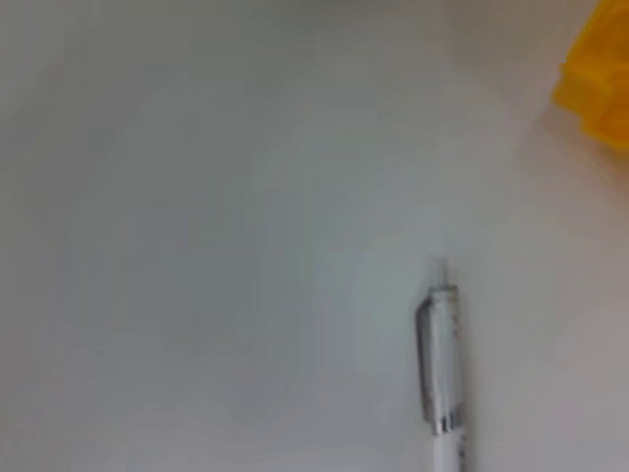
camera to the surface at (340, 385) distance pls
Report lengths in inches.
around 8.9 in
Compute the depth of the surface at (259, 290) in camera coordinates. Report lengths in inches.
around 9.4 in
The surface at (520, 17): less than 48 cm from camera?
yes
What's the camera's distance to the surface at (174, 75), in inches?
around 10.3 in
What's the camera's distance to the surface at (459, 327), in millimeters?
around 227 mm
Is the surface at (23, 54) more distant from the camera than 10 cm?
yes
